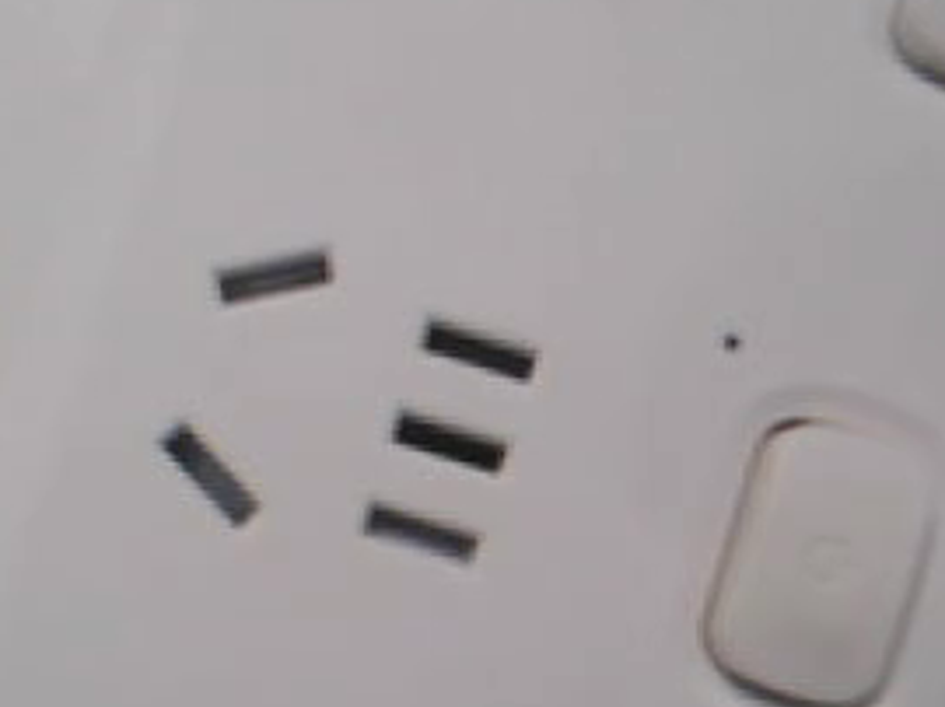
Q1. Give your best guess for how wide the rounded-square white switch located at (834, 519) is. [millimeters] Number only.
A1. 12

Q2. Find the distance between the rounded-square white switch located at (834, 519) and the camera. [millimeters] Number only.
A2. 111

